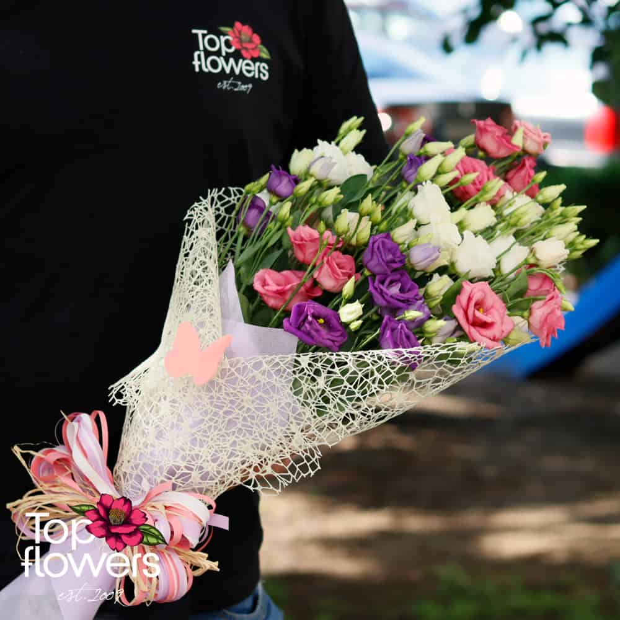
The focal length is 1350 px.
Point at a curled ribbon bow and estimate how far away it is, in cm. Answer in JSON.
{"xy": [94, 485], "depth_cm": 113.9}
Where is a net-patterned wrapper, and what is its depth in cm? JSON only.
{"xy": [259, 386], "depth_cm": 110.9}
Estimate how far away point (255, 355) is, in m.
1.12
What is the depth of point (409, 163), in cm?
119.4
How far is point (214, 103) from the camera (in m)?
1.24
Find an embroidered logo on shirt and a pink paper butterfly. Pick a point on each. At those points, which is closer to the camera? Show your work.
Embroidered logo on shirt: pixel (229, 57), depth ≈ 124.6 cm
Pink paper butterfly: pixel (194, 355), depth ≈ 109.1 cm
Depths: 109.1 < 124.6
Closer: pink paper butterfly
